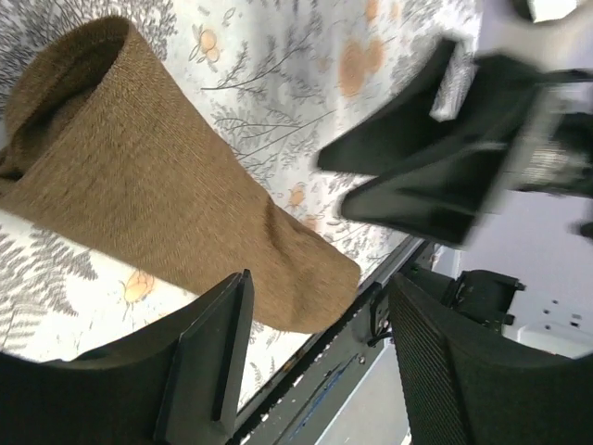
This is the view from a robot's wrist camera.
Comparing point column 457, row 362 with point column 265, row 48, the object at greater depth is point column 265, row 48.
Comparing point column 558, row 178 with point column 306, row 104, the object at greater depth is point column 306, row 104.
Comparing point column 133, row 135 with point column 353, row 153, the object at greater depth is point column 353, row 153.
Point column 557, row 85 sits 18 cm from the camera.
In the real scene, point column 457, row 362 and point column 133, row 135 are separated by 14 cm, point to point.
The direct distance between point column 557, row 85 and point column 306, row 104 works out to 17 cm.
